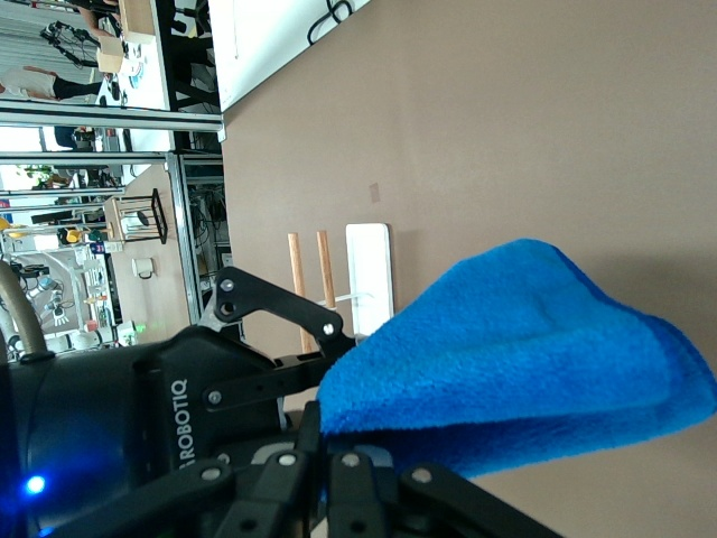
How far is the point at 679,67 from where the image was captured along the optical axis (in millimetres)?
353

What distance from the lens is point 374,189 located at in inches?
27.36

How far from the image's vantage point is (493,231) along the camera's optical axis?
0.52m

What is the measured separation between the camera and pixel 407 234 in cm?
64.8

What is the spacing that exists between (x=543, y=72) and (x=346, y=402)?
17.23 inches

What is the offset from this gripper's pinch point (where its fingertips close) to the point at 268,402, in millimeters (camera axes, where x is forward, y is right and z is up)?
(55, -36, -7)

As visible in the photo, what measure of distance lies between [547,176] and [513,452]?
36.3 centimetres

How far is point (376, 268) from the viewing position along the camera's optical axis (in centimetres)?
72.0

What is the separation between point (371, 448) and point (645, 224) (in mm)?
373

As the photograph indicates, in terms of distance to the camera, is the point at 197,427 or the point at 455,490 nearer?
the point at 455,490

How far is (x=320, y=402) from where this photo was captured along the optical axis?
0.15 m

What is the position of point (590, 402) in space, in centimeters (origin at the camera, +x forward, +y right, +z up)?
(16.1, 8.6, -5.0)

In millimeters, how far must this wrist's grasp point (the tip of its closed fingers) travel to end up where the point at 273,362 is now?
75

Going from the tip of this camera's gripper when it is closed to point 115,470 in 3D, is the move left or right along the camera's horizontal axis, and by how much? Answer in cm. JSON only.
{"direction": "left", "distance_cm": 9.1}

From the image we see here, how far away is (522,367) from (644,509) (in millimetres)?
401

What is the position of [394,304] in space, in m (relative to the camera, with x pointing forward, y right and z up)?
(0.698, 0.054, -0.054)

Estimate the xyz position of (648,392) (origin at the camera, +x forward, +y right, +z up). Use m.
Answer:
(0.159, 0.106, -0.045)

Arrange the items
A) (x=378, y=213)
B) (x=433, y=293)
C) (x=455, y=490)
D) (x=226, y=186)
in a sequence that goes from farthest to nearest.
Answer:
(x=226, y=186) → (x=378, y=213) → (x=433, y=293) → (x=455, y=490)

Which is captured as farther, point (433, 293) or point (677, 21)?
point (677, 21)

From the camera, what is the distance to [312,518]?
130 millimetres

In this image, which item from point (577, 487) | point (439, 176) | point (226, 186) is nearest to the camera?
point (577, 487)

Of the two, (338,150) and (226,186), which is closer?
(338,150)

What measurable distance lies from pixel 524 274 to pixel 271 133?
0.86 meters

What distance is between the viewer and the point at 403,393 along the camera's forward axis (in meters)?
0.15

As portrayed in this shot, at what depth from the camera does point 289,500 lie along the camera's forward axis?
0.10m

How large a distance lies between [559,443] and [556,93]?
38.3 cm

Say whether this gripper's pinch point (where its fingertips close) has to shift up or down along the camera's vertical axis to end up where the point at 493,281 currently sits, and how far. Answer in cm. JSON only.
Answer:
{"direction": "up", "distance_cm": 5.5}
